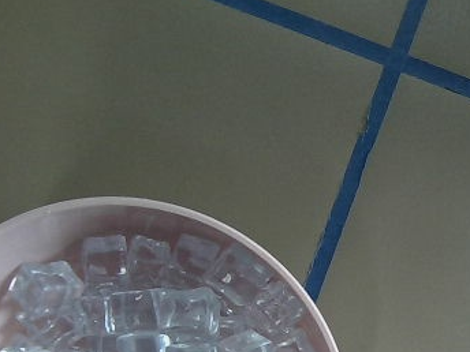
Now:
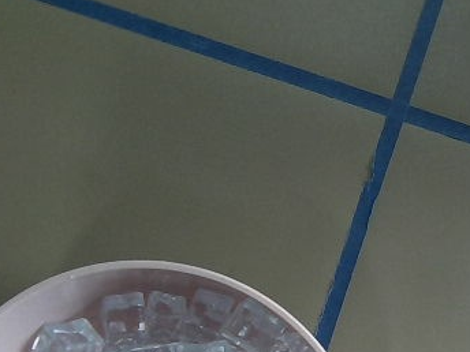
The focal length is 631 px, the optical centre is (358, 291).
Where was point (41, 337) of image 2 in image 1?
[18, 278]
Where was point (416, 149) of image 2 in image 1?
[413, 101]
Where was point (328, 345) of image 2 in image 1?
[315, 300]
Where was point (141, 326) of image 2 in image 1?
[122, 271]
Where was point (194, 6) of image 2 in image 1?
out of view
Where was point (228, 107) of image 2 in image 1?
[220, 49]
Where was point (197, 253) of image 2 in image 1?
[184, 200]
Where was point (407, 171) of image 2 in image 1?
[404, 123]
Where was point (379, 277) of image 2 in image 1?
[370, 233]
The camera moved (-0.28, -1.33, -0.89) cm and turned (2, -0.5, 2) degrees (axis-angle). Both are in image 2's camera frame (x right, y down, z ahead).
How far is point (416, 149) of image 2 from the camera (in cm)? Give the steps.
In image 1: (413, 101)
Lens distortion: small
Without the rotation = (413, 101) rotated by (-2, 0.5, -2) degrees = (412, 123)
Disparity in y = 123 - 149 = -26 px
Pixels from centre = 123 - 291 = -168 px
Depth = (focal length * move down - pixels from centre * move ahead) / disparity = (631 * (-1.33) - (-168) * (-0.89)) / (-26) = (-839.23 - 149.52) / (-26) = -988.75 / (-26) = 38.0 cm
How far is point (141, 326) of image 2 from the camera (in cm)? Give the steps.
In image 1: (122, 271)
Lens distortion: small
Without the rotation = (122, 271) rotated by (-2, 0.5, -2) degrees = (128, 301)
Disparity in y = 301 - 326 = -25 px
Pixels from centre = 301 - 291 = 10 px
Depth = (focal length * move down - pixels from centre * move ahead) / disparity = (631 * (-1.33) - 10 * (-0.89)) / (-25) = (-839.23 - (-8.9)) / (-25) = -830.33 / (-25) = 33.2 cm
